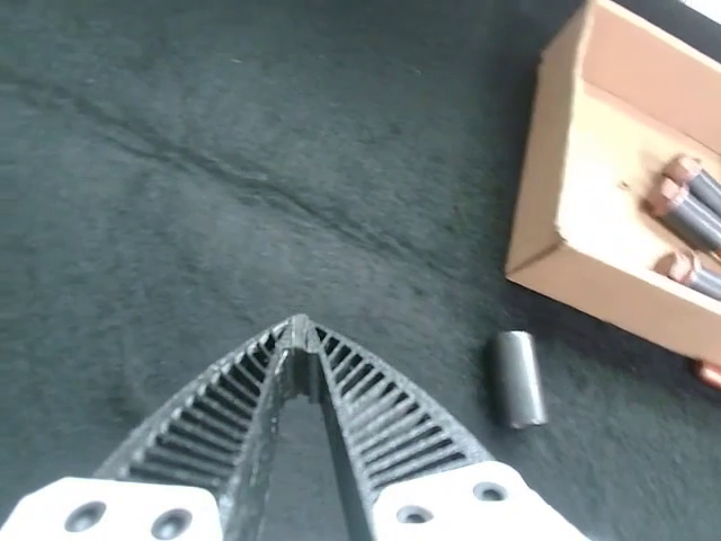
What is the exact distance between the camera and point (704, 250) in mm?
258

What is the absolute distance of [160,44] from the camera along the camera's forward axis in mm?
203

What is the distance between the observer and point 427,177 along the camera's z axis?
8.74 inches

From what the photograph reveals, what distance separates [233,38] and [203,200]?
0.262ft

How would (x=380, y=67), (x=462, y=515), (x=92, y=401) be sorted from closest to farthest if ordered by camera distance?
(x=462, y=515), (x=92, y=401), (x=380, y=67)

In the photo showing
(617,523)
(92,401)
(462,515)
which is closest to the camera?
(462,515)

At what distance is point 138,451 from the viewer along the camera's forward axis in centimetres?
8.3

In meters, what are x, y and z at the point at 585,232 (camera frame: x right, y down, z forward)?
(0.109, -0.014, 0.238)

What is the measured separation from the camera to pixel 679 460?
0.678 feet

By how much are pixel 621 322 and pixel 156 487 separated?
0.205 metres

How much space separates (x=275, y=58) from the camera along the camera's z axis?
22.0cm

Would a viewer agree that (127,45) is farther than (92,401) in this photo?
Yes

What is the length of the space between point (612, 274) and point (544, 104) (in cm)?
10.4

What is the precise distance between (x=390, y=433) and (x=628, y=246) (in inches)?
7.88

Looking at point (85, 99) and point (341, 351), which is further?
point (85, 99)

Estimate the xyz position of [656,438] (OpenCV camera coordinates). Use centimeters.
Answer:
(12.3, 7.1, 20.7)

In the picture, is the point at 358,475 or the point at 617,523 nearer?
the point at 358,475

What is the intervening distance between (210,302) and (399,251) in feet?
0.247

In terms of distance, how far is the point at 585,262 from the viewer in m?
0.186

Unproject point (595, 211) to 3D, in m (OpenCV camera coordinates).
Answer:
(0.117, -0.025, 0.246)

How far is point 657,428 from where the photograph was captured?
8.23 inches

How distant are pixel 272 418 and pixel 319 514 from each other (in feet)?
0.222

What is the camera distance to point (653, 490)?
19.7cm
